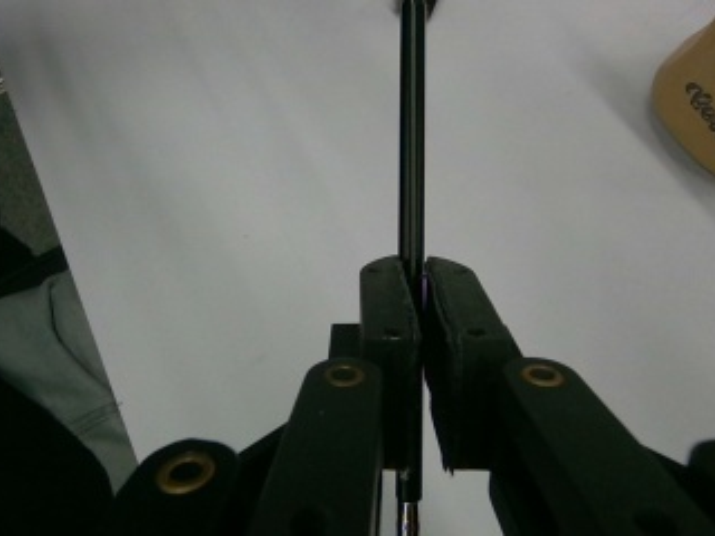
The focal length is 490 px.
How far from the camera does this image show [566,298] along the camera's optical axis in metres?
0.226

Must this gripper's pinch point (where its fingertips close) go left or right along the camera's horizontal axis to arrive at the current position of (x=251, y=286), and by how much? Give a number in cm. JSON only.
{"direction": "left", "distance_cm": 6.5}

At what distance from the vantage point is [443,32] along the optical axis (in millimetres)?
283

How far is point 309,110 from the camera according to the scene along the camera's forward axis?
0.277 m

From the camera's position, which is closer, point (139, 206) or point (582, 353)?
point (582, 353)

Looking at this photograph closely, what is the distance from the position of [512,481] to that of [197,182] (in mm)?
244

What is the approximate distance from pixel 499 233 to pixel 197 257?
155 mm

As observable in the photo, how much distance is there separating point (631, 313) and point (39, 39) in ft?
1.275

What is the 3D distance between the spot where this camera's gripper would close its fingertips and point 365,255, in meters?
0.134

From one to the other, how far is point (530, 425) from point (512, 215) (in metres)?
0.196

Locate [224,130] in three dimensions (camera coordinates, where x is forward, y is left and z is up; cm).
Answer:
(27.9, 7.6, 7.9)

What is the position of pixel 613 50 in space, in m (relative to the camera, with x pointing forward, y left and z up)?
(0.264, -0.142, 0.121)

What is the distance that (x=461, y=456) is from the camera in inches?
3.00

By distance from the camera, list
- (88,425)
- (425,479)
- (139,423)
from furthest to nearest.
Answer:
(88,425) → (139,423) → (425,479)

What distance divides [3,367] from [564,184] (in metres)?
0.382

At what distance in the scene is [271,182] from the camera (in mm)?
265

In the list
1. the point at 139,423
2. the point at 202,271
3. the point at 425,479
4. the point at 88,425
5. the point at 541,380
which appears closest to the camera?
the point at 541,380

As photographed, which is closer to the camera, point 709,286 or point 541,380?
point 541,380

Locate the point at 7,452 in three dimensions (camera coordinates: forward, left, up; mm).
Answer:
(290, 206, -109)

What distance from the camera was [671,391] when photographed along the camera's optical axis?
20.8cm

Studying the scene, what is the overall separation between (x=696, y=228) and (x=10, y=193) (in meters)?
1.193

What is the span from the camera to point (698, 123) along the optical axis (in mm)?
219

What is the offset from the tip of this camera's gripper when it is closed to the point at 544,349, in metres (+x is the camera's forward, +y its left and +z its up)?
(0.108, -0.074, -0.031)

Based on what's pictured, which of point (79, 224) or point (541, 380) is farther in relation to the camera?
point (79, 224)

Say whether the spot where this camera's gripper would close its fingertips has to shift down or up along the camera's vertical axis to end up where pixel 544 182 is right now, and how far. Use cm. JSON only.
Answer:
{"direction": "up", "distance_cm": 5.1}

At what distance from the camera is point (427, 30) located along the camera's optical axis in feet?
0.932

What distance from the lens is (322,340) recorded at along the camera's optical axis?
234 mm
